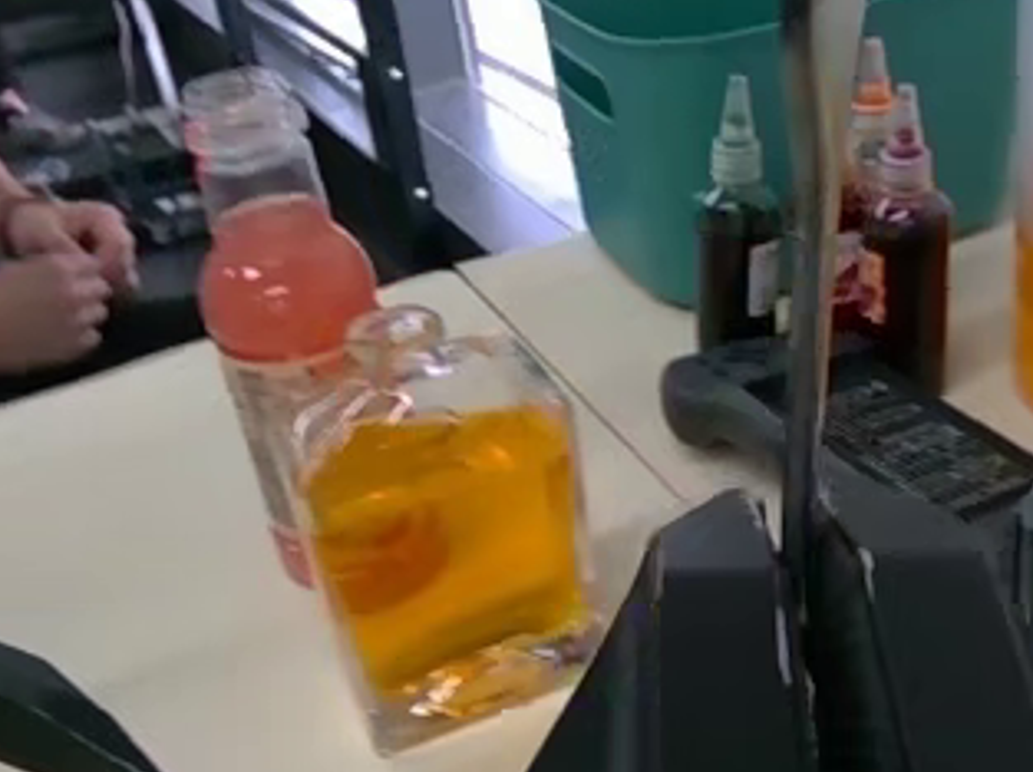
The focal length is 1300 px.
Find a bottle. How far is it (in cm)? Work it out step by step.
Pixel: (737, 216)
Opposite edges: (739, 77), (739, 338)
Span in the image = 338 - 77 = 261 px
Real span: about 11.4 cm
Depth = focal length * real span / span in the image = 1300 * 11.4 / 261 = 56.8 cm
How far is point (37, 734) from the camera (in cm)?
29.5
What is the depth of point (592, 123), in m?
0.658
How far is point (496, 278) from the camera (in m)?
0.726
